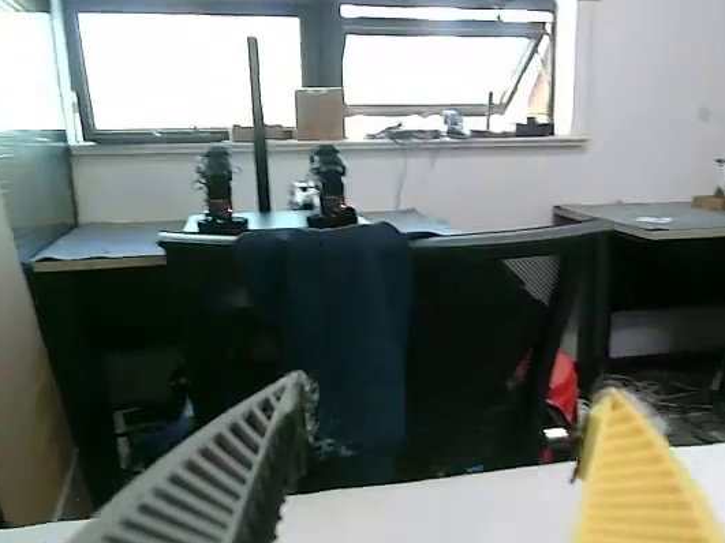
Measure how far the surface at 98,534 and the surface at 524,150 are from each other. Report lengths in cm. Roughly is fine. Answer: 262 centimetres.
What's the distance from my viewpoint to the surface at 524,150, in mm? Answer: 2542 millimetres.
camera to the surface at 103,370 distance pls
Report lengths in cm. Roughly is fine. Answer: 186 centimetres.
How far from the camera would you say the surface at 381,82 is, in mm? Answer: 2459 millimetres.
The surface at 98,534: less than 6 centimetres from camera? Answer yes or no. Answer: No.
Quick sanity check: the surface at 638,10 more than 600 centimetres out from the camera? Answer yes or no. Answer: No.
